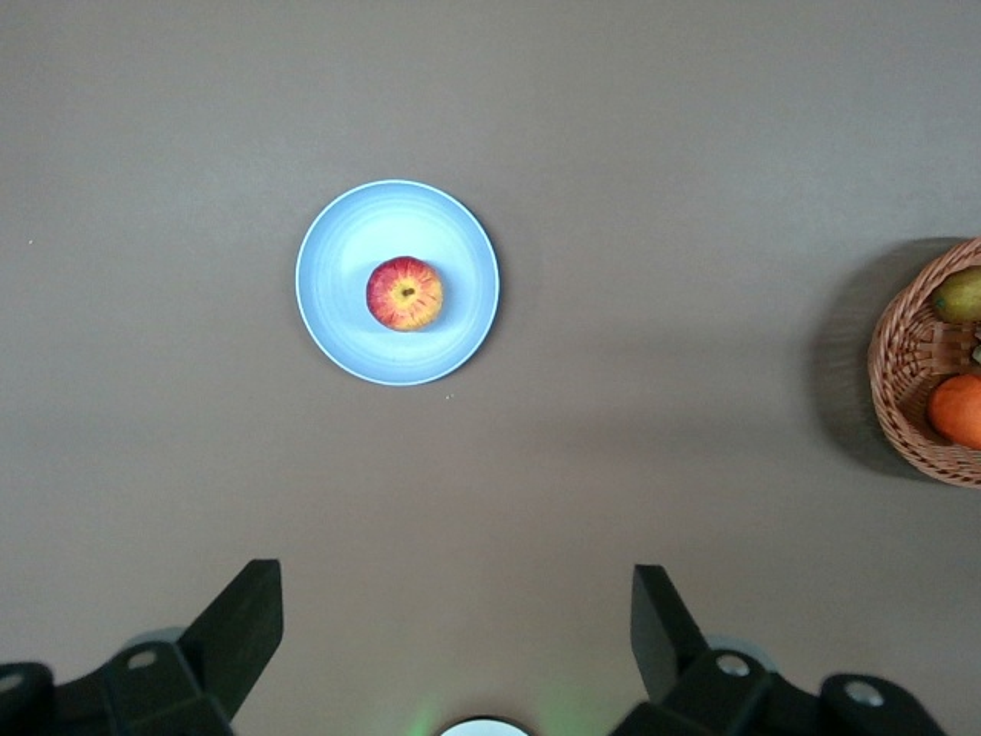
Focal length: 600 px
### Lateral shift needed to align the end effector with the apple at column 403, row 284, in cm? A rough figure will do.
About 7 centimeters to the left, I think.

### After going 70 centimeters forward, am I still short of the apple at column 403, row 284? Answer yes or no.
no

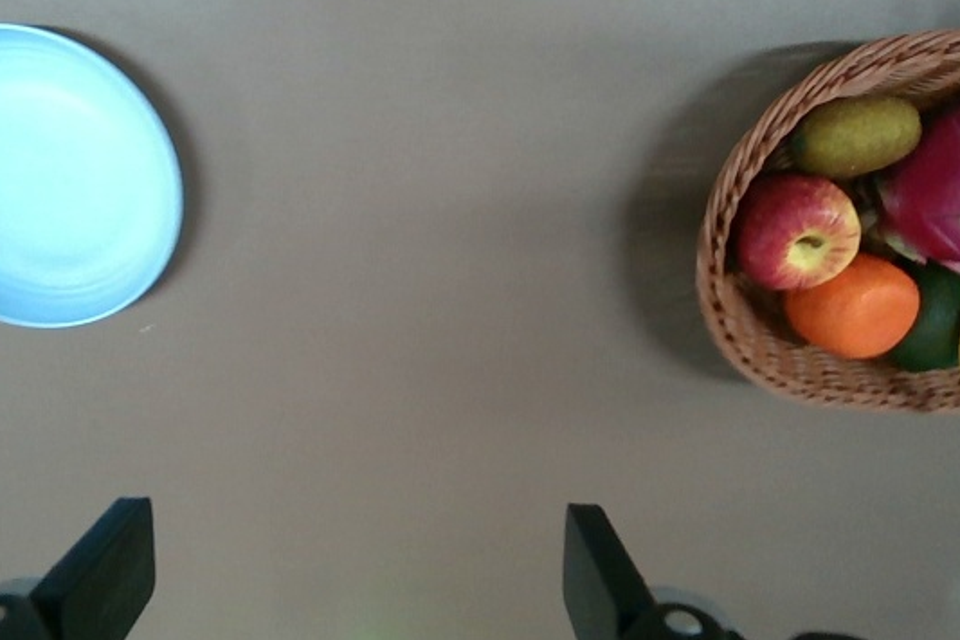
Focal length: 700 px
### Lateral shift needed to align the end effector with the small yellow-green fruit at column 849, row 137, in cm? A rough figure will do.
About 27 centimeters to the right, I think.

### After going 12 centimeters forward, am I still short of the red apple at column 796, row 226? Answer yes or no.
yes

